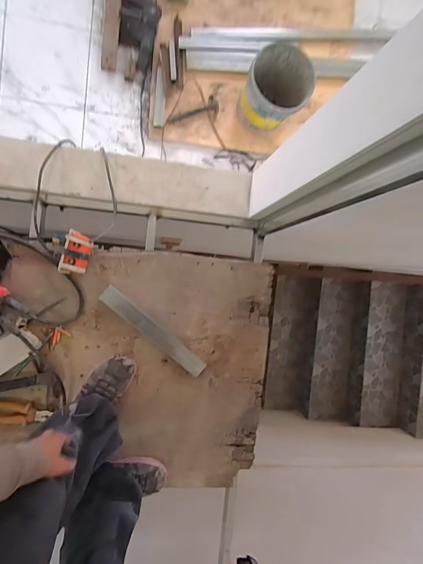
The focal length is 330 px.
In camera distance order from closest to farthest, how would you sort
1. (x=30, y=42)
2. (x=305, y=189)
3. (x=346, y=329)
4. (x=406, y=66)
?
(x=406, y=66)
(x=305, y=189)
(x=30, y=42)
(x=346, y=329)

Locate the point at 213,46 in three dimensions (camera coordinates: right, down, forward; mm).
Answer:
(8, -1135, 1627)

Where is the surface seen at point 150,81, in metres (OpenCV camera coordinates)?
(-0.289, -0.951, 1.591)

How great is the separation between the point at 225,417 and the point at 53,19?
1873 millimetres

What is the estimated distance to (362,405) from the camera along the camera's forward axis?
2.247 meters

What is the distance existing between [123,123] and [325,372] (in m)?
2.003

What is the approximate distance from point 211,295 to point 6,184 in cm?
62.9

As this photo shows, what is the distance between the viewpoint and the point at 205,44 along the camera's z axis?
1.623 metres

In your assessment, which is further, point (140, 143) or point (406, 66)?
point (140, 143)

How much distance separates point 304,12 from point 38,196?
5.604 ft

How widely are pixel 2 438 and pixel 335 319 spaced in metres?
2.076

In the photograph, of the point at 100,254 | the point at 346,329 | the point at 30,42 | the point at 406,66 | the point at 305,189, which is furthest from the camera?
the point at 346,329

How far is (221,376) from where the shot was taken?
0.985 meters

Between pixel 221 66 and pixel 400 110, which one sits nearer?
pixel 400 110

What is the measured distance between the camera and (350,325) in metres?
2.312

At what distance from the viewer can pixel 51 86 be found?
154.2 cm

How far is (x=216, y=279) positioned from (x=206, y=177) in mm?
299

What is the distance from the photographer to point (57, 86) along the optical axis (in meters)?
1.546

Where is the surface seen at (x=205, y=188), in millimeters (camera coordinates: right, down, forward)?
(-19, -273, 982)

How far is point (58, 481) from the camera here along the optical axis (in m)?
0.543

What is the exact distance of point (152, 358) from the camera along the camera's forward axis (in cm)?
94.4

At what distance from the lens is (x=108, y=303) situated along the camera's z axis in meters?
0.920

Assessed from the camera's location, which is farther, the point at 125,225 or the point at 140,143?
the point at 140,143
